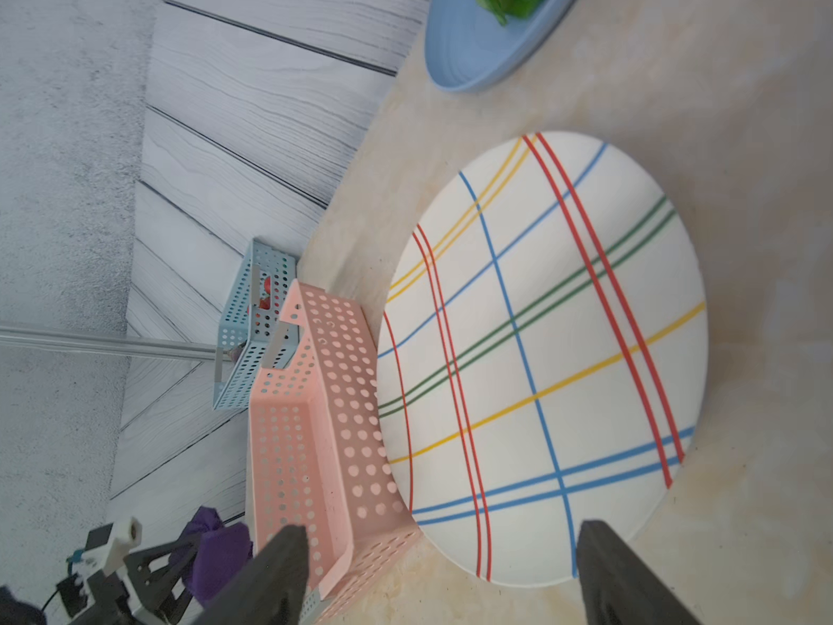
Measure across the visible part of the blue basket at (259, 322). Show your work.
Physical size ≈ 31.8 cm
Edge pixels: (217, 409), (275, 250)
Apparent size = sqrt((275 - 217)^2 + (409 - 250)^2) = 169 px
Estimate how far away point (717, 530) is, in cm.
14.9
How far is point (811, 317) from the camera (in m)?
0.134
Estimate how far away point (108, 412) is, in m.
0.705
